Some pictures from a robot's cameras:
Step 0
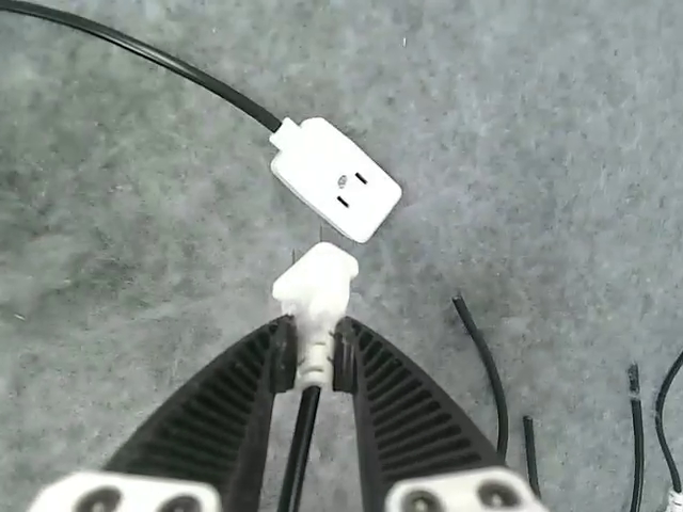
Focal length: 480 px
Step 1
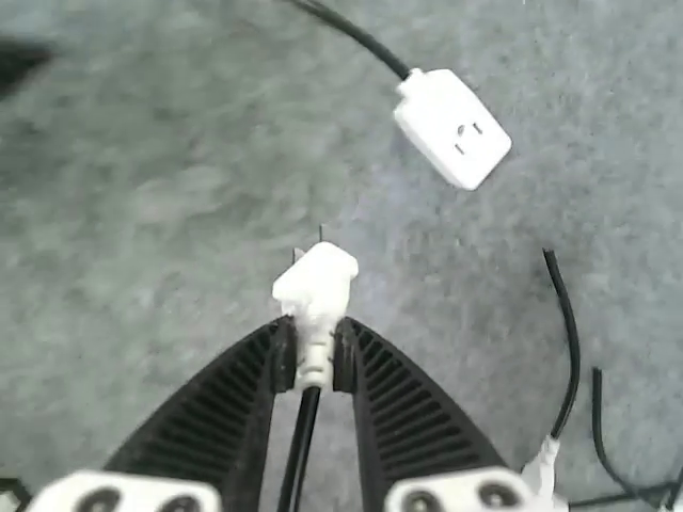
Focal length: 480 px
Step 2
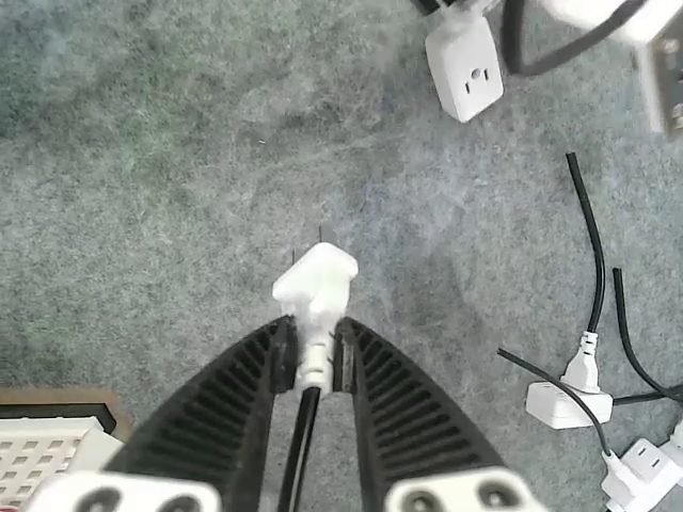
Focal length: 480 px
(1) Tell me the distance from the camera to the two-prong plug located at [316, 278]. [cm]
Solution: 13.4
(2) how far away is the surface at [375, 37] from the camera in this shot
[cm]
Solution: 26.8
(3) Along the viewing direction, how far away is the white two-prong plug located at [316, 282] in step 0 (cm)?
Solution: 13.1
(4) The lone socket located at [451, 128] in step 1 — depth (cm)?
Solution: 21.6
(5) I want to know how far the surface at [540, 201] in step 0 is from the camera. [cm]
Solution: 24.3
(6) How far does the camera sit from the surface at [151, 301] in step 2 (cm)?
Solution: 25.1
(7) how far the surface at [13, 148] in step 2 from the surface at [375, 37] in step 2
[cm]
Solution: 19.0
